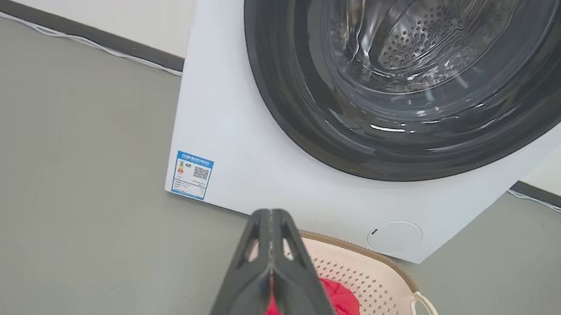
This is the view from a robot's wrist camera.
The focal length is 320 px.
Quick one: depth of the spot at pixel [314, 48]? Round it. about 0.49 m
Checking: how far is the spot at pixel [14, 159] from my camera right now? Round it. about 0.59 m
Please report the distance between the lens and the spot at pixel [560, 79]. Round it. about 0.48 m
The spot at pixel [345, 260] to the spot at pixel [218, 135], how far? Round it. about 0.32 m
what is distance of the spot at pixel [262, 174] to the camera
Round it. about 0.63 m
I'd like the distance from the camera to the spot at pixel [345, 260]. Round it. about 0.55 m
Depth reading at the spot at pixel [317, 167]? Round it. about 0.61 m
